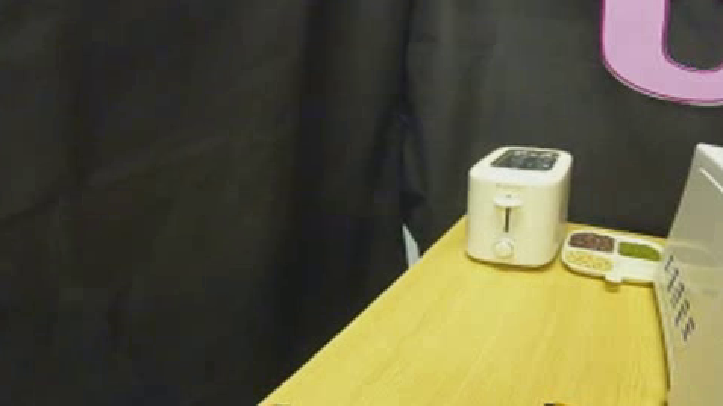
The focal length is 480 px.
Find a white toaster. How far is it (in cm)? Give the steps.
Pixel: (519, 205)
Endpoints: (467, 203), (565, 212)
Size in the image = sqrt((565 - 467)^2 + (212 - 203)^2) = 98 px
True size ≈ 12.9 cm
Depth = focal length * true size / size in the image = 480 * 12.9 / 98 = 63.2 cm
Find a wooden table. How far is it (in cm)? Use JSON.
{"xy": [455, 394], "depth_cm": 40.4}
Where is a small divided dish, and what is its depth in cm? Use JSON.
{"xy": [613, 256], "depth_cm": 66.3}
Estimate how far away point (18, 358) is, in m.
0.340
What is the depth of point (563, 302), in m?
0.564
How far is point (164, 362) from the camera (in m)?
0.497
